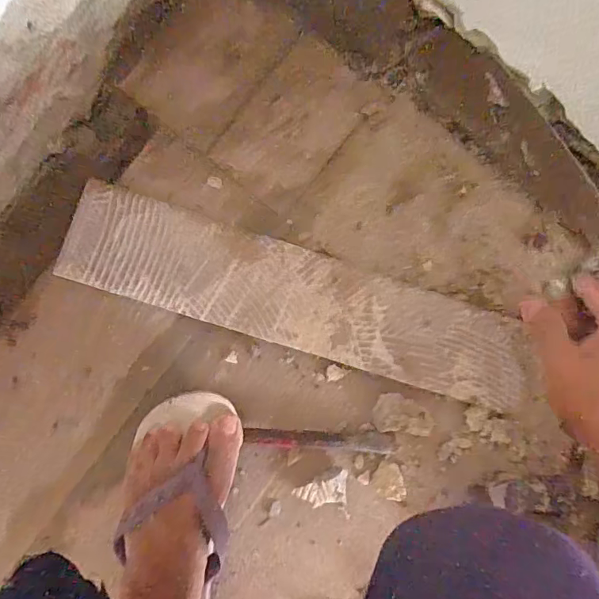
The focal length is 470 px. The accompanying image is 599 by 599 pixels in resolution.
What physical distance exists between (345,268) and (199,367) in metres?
0.172

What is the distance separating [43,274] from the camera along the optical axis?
1.465ft

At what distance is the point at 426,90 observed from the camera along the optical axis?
45.7cm

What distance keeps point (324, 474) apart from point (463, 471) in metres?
0.144

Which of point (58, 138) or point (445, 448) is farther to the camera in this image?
point (445, 448)

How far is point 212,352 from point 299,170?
199 mm

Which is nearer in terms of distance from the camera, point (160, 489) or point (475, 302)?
point (160, 489)

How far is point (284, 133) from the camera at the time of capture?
0.464 m

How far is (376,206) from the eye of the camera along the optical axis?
1.550ft

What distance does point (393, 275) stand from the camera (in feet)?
1.539

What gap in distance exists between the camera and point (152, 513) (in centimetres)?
40.8

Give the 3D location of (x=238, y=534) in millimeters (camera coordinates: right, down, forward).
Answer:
(-60, 231, 462)

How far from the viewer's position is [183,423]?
0.420 metres

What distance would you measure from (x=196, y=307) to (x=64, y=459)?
19.8 cm

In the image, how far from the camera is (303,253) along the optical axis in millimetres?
459

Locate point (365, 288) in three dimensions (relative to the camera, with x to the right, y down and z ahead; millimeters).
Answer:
(65, -11, 462)

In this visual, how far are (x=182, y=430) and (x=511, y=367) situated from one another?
32.3 centimetres

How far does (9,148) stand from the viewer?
0.397m

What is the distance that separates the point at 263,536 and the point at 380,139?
0.411 meters

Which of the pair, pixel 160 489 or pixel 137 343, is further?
pixel 137 343

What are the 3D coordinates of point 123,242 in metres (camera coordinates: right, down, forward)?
(-0.164, -0.054, 0.439)
